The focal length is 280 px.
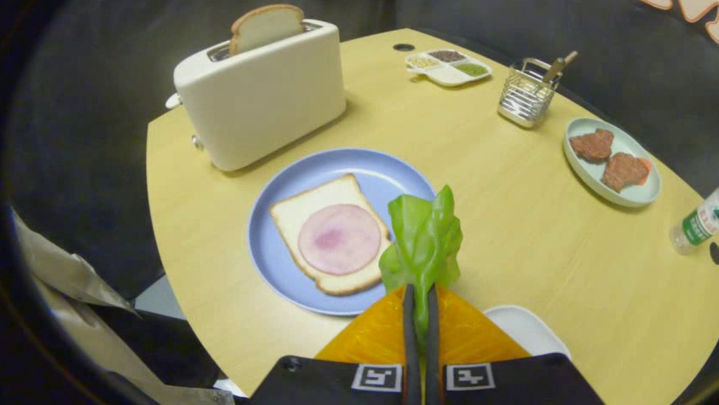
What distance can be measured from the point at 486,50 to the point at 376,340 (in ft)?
2.722

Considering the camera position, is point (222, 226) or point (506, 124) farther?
point (506, 124)

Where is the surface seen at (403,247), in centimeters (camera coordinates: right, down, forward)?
(2.3, 2.8, 14.8)

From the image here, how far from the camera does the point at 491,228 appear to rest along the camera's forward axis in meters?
0.299

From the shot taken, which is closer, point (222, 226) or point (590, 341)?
point (590, 341)

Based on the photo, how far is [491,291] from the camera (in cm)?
25.6

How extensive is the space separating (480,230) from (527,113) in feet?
0.820

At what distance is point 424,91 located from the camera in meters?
0.471

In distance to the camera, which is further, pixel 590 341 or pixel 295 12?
pixel 295 12

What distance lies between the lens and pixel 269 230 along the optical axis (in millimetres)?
293

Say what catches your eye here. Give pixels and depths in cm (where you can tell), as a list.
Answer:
- cream toaster (261, 95): 29.9 cm
- white tray (525, 329)
- small divided condiment dish (448, 67): 49.2 cm
- leafy greens (422, 240): 14.4 cm
- wire utensil holder (527, 93)
- blue plate (265, 234): 29.0 cm

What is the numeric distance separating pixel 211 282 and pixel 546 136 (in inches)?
21.81

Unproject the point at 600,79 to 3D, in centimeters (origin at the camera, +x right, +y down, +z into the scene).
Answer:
(53.7, -32.6, 40.1)

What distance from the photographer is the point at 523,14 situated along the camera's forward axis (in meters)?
0.451

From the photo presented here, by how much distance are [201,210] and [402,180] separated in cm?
28.6

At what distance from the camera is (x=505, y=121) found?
0.407 m

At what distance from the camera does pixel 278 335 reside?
251mm

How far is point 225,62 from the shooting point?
25.0cm
